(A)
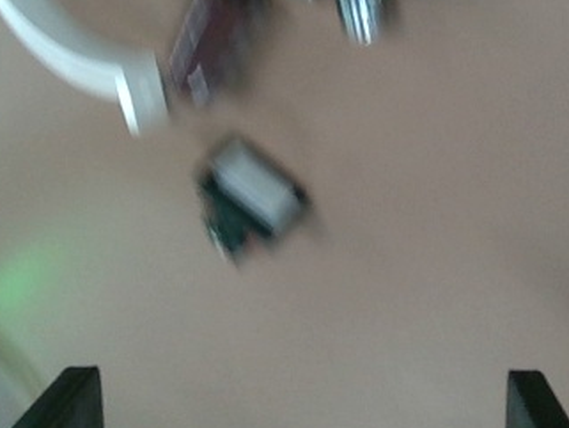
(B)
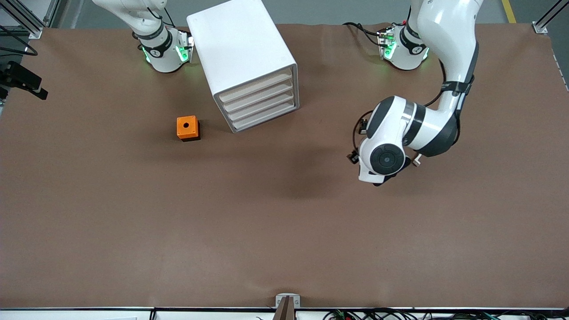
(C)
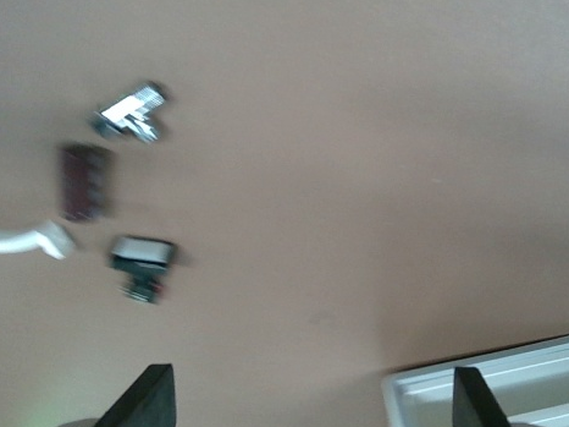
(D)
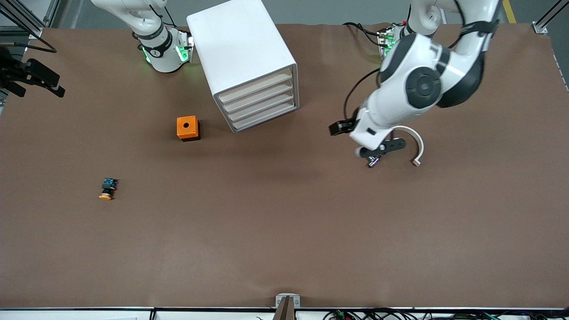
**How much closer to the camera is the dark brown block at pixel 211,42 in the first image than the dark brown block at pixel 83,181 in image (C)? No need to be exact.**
8cm

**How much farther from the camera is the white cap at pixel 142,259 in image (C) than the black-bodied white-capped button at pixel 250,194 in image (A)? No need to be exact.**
8cm

